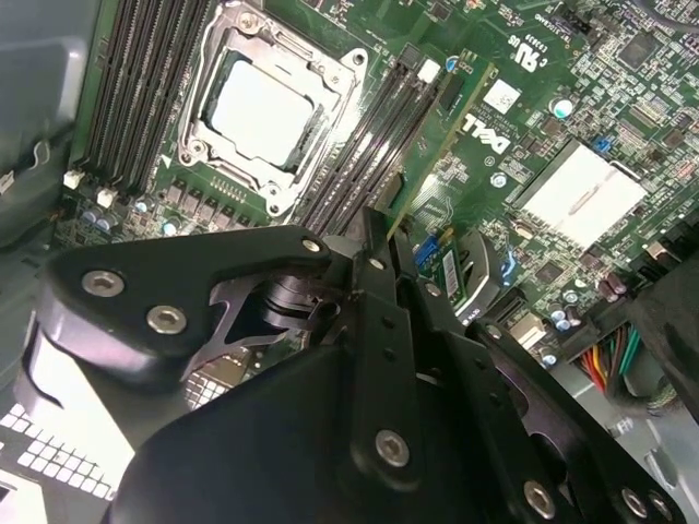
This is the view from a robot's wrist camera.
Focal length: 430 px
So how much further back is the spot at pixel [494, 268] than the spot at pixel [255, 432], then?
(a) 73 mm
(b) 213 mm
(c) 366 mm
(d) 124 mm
(d)
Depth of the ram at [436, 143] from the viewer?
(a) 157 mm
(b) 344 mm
(a)
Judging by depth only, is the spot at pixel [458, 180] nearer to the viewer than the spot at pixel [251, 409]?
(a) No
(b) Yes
(a)
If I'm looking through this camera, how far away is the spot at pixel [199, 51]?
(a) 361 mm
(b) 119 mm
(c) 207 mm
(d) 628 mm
(c)
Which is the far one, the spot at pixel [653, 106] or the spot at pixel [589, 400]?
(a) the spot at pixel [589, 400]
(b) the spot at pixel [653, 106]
(a)
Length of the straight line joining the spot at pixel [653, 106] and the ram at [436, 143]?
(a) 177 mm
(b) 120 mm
(b)
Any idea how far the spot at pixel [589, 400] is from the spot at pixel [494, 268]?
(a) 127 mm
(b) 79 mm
(a)
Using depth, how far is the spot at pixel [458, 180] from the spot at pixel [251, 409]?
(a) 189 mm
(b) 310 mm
(a)
